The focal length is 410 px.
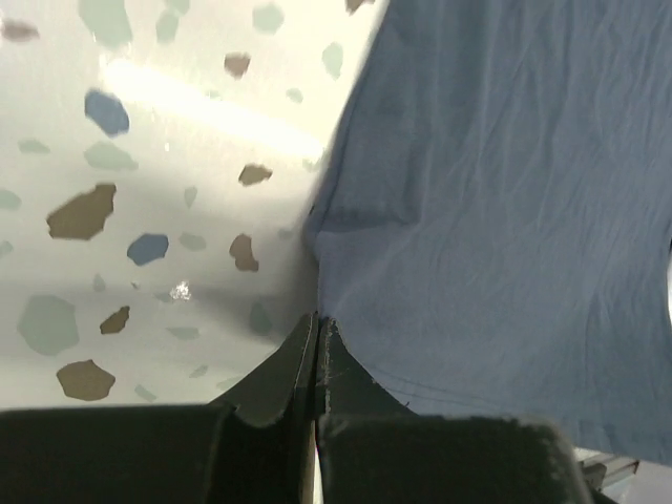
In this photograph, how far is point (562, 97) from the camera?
0.295 m

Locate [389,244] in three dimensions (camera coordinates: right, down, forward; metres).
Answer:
(0.026, -0.006, 0.234)

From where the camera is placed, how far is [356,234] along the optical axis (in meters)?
0.220

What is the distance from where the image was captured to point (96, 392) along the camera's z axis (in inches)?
6.42

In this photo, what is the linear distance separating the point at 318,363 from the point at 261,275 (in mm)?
102

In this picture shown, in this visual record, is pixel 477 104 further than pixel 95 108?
Yes

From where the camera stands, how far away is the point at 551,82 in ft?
0.932

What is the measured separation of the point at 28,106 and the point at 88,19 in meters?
0.035

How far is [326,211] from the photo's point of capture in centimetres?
20.7

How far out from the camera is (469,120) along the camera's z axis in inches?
9.74

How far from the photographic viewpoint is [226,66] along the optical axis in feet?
0.531

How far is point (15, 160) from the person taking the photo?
0.131 meters

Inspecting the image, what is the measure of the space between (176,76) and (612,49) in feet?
1.064

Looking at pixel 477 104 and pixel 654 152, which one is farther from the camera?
pixel 654 152

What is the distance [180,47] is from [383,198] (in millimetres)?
121

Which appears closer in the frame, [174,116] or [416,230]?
[174,116]

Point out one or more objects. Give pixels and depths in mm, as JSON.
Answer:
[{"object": "blue cloth", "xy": [494, 189], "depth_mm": 279}]

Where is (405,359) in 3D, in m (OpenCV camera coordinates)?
(0.040, 0.067, 0.263)
